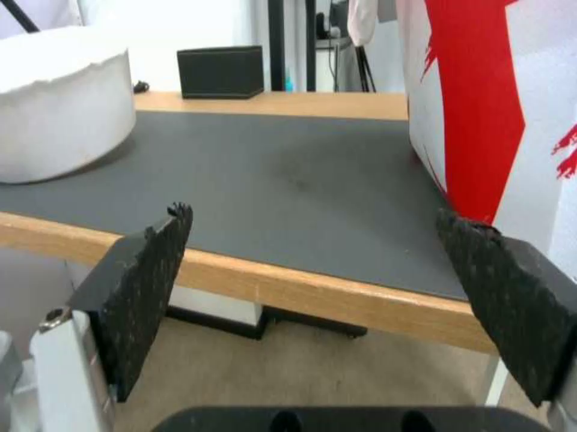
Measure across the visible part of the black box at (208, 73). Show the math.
Physical span ~ 22.4 cm
Opposite edges: (179, 75), (262, 71)
Span in pixels = sqrt((262 - 179)**2 + (75 - 71)**2) = 83 px
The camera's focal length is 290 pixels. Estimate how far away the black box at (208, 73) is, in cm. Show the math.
Distance from the camera = focal length * physical span / span in pixels = 290 * 22.4 / 83 = 78.3 cm
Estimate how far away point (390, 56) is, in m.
2.778
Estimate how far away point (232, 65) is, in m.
0.742
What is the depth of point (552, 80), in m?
0.144
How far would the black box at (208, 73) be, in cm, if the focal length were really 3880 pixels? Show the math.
Distance from the camera = focal length * physical span / span in pixels = 3880 * 22.4 / 83 = 1047.1 cm
